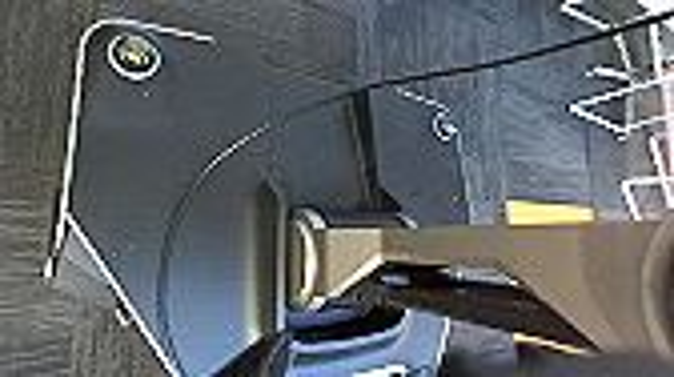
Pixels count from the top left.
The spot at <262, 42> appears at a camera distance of 83 cm.
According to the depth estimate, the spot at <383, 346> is 56 cm from the camera.
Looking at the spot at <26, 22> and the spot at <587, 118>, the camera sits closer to the spot at <26, 22>.
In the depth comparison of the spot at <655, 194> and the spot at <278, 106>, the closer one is the spot at <278, 106>.
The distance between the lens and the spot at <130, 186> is 42 cm.
